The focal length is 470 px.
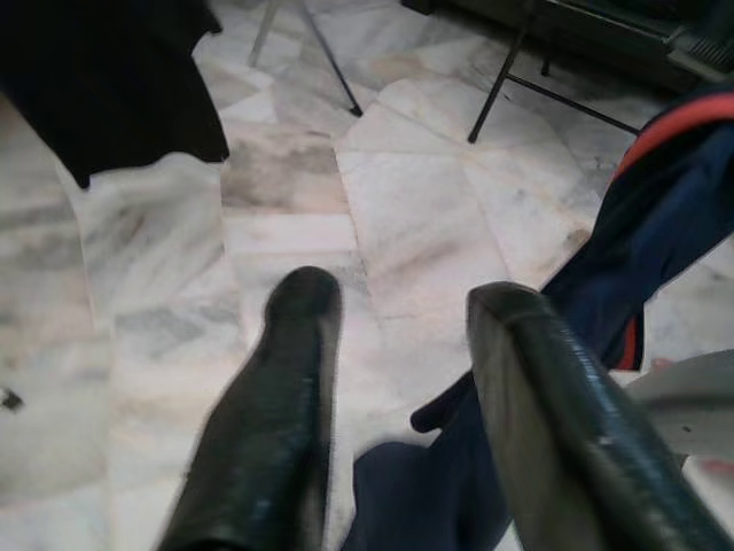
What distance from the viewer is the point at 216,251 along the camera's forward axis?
107.7 centimetres

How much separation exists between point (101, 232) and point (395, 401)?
803 mm

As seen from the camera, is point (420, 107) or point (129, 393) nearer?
point (129, 393)

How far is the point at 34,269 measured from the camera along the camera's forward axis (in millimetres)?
1055

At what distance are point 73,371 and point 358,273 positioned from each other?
60.7 cm

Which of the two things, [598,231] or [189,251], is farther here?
[189,251]

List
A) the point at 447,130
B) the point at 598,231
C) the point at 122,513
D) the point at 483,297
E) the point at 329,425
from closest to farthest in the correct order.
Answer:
the point at 329,425, the point at 483,297, the point at 598,231, the point at 122,513, the point at 447,130

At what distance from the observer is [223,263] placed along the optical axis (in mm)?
1059

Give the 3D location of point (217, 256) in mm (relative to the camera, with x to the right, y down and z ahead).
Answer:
(-352, -45, 1068)

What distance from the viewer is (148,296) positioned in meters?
1.014

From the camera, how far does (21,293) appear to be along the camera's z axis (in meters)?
1.021

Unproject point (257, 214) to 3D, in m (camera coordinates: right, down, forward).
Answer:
(-0.276, -0.151, 1.136)

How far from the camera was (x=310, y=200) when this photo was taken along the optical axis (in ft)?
3.810

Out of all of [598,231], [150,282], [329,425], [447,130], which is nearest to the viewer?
[329,425]

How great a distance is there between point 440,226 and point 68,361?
2.793 feet

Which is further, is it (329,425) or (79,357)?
(79,357)

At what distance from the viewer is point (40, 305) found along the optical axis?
39.48 inches

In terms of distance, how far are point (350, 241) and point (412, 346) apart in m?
0.293

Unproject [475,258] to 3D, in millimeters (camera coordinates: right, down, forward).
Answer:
(240, -40, 1073)

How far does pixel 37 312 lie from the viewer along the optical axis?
39.14 inches

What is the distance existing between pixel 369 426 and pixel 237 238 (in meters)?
0.534

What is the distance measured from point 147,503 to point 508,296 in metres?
0.912

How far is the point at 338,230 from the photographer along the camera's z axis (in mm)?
1109
